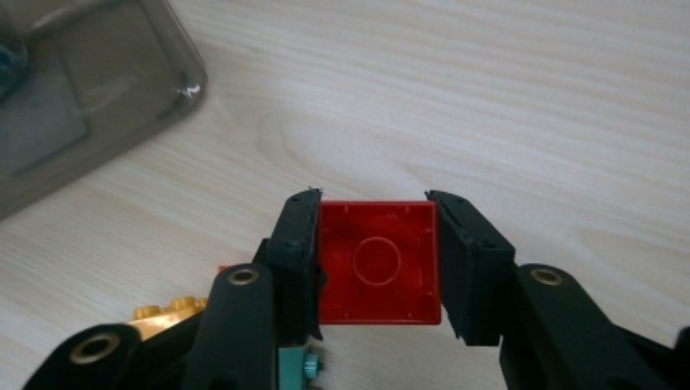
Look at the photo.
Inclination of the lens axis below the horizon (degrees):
71
